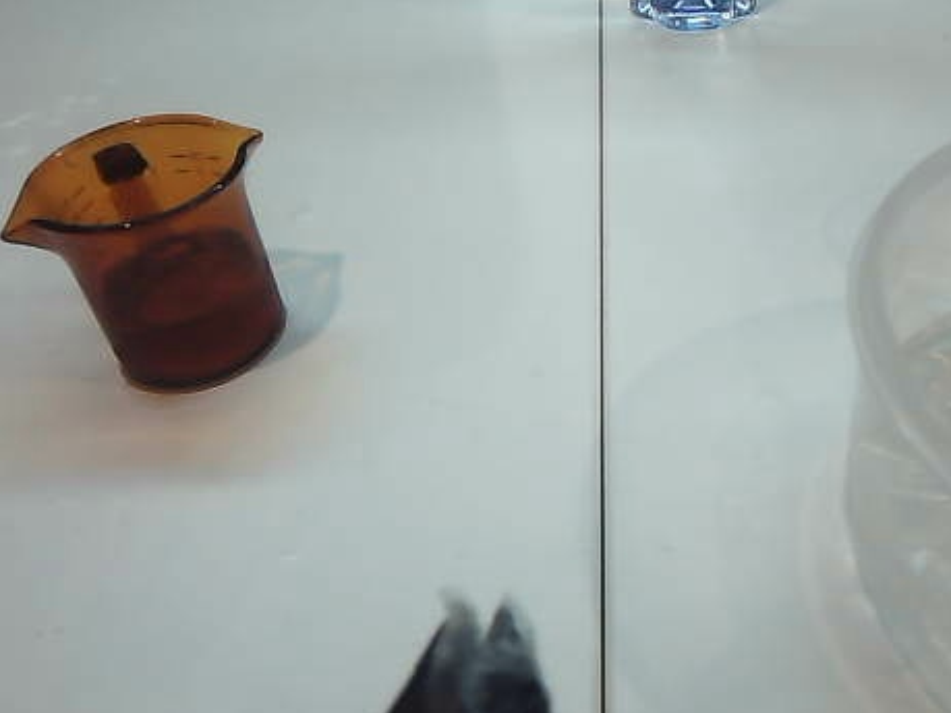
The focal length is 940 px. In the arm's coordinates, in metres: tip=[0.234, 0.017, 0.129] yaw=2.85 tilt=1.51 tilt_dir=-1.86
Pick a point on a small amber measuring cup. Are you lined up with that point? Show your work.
Small amber measuring cup: pixel (199, 318)
Spot straight below the gripper: below the image
Offset right in the image ≈ -0.105 m
Offset up in the image ≈ 0.151 m
Image right, in the arm's axes = (cos(yaw), sin(yaw)) = (cos(2.85), sin(2.85)) = (-0.958, 0.287)
Image up, in the arm's axes = (-sin(yaw), cos(yaw)) = (-0.287, -0.958)
Move = offset right * image right + offset up * image up = -0.105 * (-0.958, 0.287) + 0.151 * (-0.287, -0.958) = (0.057, -0.175) m
Goal = tip + move = (0.234, 0.017) + (0.057, -0.175) = (0.291, -0.158) m
Length of the move = sqrt(0.057^2 + (-0.175)^2) = 0.184 m
Lined up (within 0.02 m)? 0.184 >= 0.02, so no
